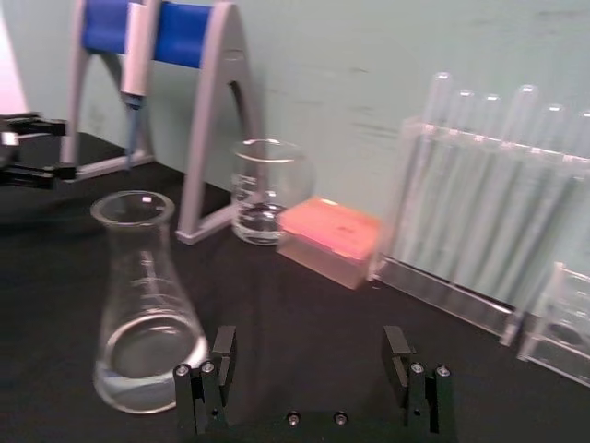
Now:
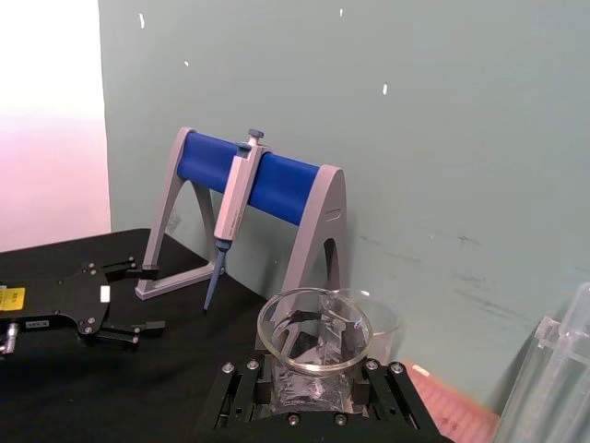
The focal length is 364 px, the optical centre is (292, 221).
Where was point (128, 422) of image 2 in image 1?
[58, 261]
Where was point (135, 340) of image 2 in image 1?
[46, 175]
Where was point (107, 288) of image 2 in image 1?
[11, 135]
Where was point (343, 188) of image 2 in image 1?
[240, 27]
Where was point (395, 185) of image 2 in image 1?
[294, 29]
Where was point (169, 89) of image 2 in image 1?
out of view
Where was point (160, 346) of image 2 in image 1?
[88, 212]
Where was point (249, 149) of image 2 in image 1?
out of view
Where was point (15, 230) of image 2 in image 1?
out of view
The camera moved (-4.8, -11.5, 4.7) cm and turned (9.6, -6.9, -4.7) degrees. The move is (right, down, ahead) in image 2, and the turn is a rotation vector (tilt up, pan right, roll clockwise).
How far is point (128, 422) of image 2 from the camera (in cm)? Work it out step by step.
Match in image 1: (58, 261)
Lens distortion: small
Corrected for the turn = (58, 261) rotated by (-9.6, 6.9, 4.7) degrees = (106, 302)
Shift in y = 302 - 422 = -120 px
Pixels from centre = 302 - 221 = 81 px
Depth = (focal length × move down - pixels from centre × move ahead) / shift = (364 × (-11.5) - 81 × 4.7) / (-120) = (-4186 - 380.7) / (-120) = -4566.7 / (-120) = 38.1 cm
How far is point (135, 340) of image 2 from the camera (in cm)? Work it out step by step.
Match in image 1: (46, 175)
Lens distortion: small
Corrected for the turn = (46, 175) rotated by (-9.6, 6.9, 4.7) degrees = (109, 221)
Shift in y = 221 - 340 = -119 px
Pixels from centre = 221 - 221 = 0 px
Depth = (focal length × move down - pixels from centre × move ahead) / shift = (364 × (-11.5) - 0 × 4.7) / (-119) = (-4186 - 0) / (-119) = -4186 / (-119) = 35.2 cm
